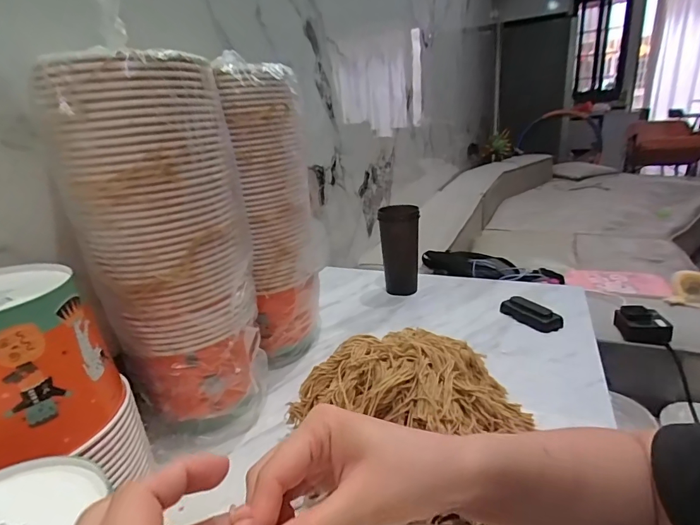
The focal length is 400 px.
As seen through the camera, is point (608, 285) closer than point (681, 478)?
No

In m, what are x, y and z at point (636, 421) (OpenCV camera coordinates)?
(0.498, 0.277, 0.698)

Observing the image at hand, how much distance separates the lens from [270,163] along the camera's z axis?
55.9 cm

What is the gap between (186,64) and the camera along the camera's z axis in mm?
405

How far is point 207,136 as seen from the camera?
0.433 m

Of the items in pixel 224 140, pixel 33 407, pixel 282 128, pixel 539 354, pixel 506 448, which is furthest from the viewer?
pixel 539 354

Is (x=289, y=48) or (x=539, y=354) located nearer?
(x=539, y=354)

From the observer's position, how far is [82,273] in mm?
445

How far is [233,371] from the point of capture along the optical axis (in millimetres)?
477

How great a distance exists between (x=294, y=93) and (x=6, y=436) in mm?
475

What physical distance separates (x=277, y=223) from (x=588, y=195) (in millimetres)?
2443

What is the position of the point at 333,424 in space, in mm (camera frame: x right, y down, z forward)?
(-9, 94, 232)

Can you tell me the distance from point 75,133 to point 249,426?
14.96 inches

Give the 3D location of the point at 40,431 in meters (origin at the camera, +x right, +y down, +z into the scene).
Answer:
(-0.243, 0.133, 0.316)

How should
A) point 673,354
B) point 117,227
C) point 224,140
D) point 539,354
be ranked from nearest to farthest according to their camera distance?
point 117,227 < point 224,140 < point 539,354 < point 673,354

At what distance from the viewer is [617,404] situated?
74.1 centimetres

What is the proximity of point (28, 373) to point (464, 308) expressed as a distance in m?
0.655

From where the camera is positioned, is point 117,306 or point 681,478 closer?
point 681,478

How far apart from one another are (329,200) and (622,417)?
0.768m

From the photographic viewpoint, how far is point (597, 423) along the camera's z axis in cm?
50.5

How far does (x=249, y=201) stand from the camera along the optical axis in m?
0.549

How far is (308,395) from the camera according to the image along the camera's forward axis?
43.7 centimetres

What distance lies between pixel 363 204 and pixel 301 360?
688 mm
